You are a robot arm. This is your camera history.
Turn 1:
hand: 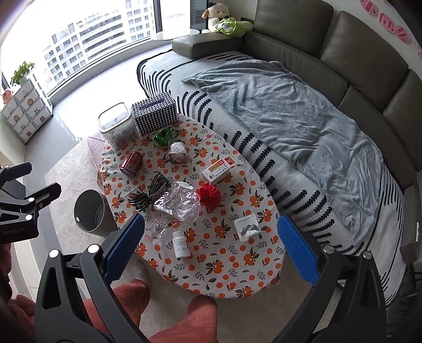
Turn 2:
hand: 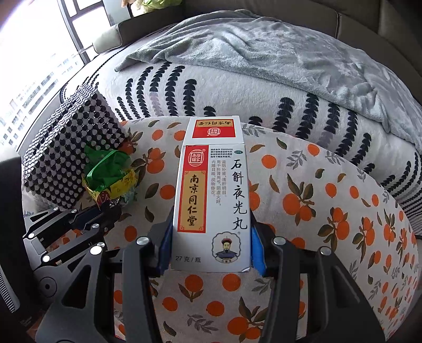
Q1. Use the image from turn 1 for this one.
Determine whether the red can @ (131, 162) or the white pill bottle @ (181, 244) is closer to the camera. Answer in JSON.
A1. {"answer": "white pill bottle"}

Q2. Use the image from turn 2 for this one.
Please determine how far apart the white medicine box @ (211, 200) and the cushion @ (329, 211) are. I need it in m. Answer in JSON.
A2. {"answer_m": 0.170}

